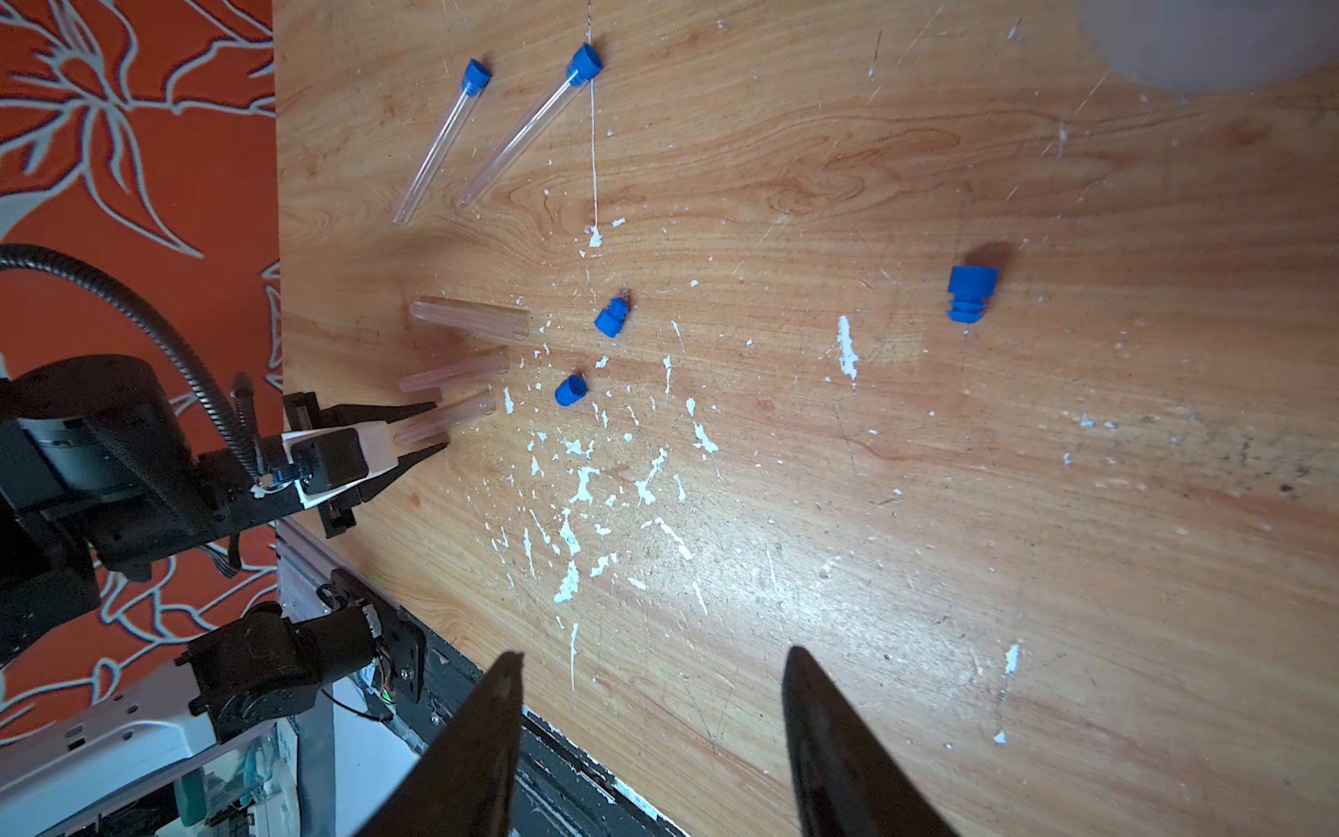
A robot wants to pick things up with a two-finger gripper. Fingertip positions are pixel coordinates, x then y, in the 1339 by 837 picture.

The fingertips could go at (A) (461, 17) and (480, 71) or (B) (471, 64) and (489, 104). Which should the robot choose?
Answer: B

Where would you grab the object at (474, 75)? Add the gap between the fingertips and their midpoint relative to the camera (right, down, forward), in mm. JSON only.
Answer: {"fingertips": [[476, 46], [497, 101]], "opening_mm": 51, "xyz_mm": [-129, -239, 359]}

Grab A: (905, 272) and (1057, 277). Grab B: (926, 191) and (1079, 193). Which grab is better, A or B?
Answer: A

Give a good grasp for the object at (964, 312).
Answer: [[919, 292], [1026, 303]]

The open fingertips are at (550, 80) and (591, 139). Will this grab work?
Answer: No

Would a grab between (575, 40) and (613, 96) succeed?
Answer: Yes

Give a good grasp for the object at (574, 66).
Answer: [[566, 107], [613, 37]]

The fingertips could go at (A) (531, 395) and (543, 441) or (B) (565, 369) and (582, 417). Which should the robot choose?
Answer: B

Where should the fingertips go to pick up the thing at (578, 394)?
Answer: [[567, 365], [582, 418]]

